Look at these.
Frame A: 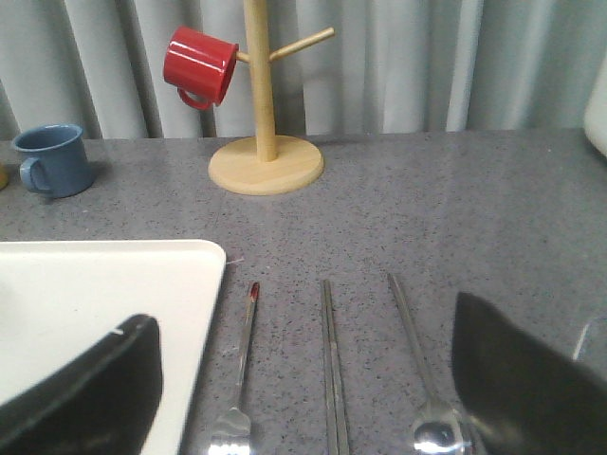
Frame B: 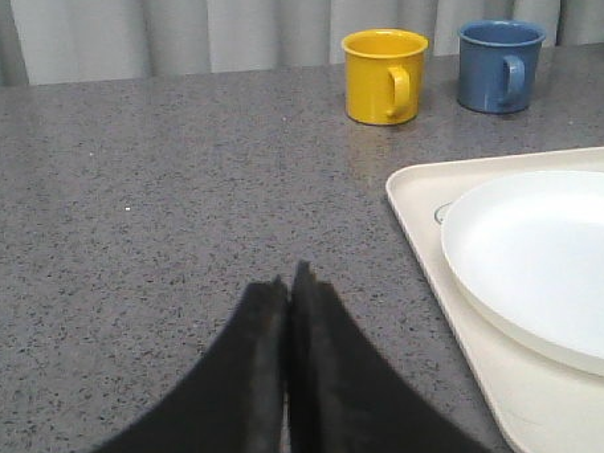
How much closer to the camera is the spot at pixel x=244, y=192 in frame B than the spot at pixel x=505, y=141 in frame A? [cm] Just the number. 14.3
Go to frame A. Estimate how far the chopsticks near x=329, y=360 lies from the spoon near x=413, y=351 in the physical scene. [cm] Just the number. 6.4
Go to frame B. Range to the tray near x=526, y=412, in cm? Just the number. 31.5
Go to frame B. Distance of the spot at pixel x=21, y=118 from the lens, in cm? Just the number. 63.4
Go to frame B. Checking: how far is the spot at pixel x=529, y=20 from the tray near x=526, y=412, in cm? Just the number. 56.6
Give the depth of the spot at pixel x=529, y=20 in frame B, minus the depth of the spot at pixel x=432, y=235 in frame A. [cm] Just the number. 27.7
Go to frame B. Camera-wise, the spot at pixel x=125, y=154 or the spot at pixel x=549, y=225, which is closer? spot at pixel x=549, y=225
